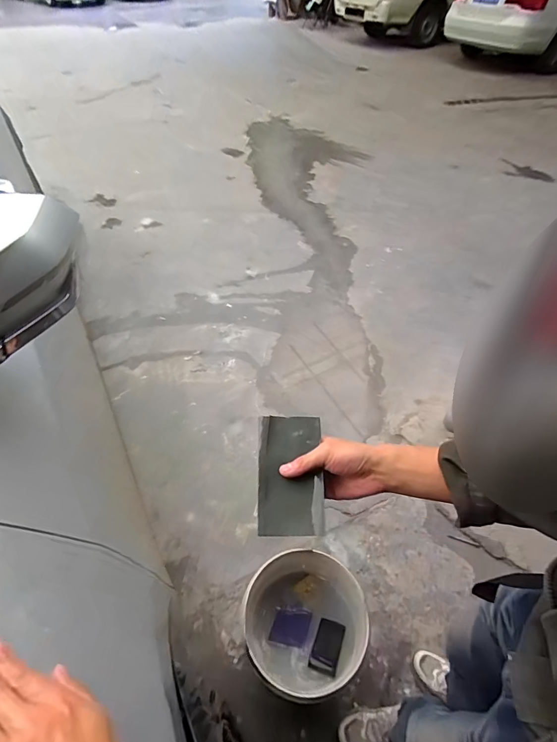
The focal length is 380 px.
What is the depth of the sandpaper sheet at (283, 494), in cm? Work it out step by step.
Endpoints: (291, 416), (291, 536)
True size ~ 14.6 cm
Size in the image = 536 - 416 = 120 px
Distance from the camera = focal length * true size / size in the image = 380 * 14.6 / 120 = 46.2 cm
